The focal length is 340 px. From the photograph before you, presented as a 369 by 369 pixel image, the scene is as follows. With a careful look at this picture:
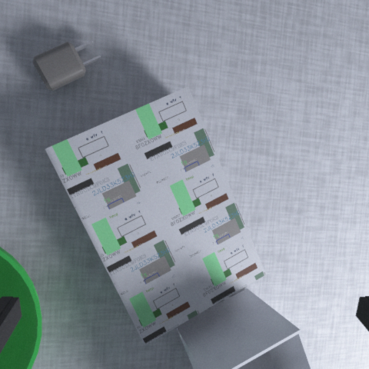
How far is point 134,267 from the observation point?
0.269 meters

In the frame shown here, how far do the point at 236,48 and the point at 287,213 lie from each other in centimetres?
16.9

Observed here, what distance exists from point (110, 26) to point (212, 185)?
160mm

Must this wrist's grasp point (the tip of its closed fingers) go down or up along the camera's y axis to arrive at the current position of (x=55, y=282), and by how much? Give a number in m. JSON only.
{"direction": "down", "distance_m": 0.045}

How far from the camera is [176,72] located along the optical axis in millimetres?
303

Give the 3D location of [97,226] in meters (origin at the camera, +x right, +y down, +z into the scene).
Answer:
(-0.067, 0.032, 0.258)

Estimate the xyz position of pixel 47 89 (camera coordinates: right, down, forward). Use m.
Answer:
(-0.113, -0.078, 0.272)

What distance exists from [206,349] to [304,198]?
0.177m

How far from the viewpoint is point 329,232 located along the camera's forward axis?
1.201 feet

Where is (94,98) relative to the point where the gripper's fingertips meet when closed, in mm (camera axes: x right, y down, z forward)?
(-79, -112, 173)

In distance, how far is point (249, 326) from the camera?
11.24 inches

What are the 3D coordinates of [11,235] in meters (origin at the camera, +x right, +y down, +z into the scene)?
(-0.143, 0.042, 0.272)

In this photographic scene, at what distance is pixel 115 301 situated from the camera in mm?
302

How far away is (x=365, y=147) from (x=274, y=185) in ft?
0.376

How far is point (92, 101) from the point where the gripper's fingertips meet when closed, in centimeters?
22.0

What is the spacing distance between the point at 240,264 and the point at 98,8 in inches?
9.81

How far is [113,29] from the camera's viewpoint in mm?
284

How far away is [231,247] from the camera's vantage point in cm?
29.4

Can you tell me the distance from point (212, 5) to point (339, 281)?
0.309m

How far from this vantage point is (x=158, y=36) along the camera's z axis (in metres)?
0.296

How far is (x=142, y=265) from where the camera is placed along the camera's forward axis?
0.889 feet
